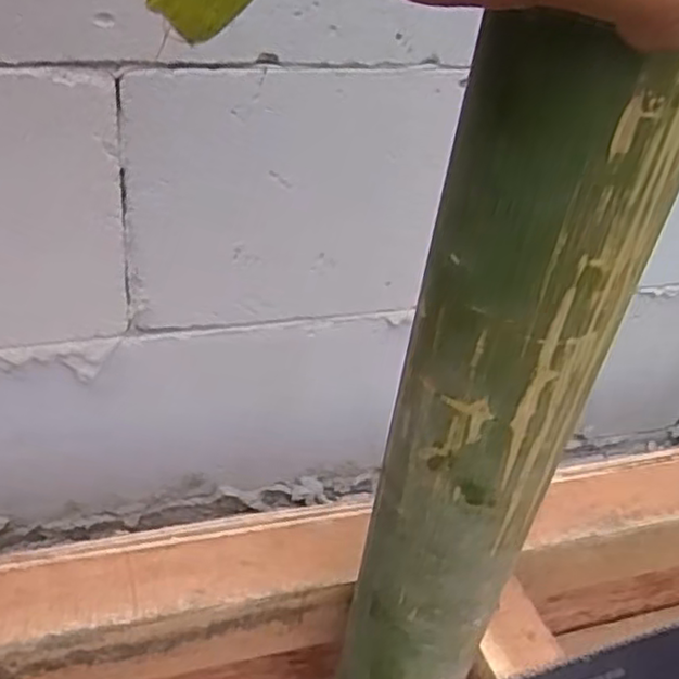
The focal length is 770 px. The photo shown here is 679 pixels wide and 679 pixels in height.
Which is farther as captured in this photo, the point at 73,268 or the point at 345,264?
the point at 345,264

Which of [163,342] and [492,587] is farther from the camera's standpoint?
[163,342]

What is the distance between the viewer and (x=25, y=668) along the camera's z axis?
1.433 ft

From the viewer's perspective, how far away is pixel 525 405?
0.909 ft

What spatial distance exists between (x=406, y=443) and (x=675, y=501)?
13.36 inches

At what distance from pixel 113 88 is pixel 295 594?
1.067ft

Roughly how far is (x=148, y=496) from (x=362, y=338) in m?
0.24

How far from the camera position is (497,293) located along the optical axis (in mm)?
256

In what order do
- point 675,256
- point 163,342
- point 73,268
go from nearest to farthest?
point 73,268, point 163,342, point 675,256

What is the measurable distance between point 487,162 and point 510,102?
0.88 inches

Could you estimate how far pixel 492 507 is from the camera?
1.029ft

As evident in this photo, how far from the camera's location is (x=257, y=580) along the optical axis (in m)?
0.47

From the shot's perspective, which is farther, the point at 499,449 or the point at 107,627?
the point at 107,627

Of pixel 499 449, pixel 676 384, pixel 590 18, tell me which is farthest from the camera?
pixel 676 384

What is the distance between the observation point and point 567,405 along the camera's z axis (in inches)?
11.26

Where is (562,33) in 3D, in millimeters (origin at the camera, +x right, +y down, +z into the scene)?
(57, -78, 194)

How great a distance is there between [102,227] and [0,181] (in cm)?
7.0

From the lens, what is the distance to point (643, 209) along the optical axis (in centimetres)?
23.5

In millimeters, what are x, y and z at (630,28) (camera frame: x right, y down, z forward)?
(70, -75, 185)

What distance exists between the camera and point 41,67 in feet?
1.43

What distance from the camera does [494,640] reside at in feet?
1.50

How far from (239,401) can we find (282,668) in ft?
0.70

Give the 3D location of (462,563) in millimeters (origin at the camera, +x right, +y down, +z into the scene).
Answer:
(54, 98, 339)
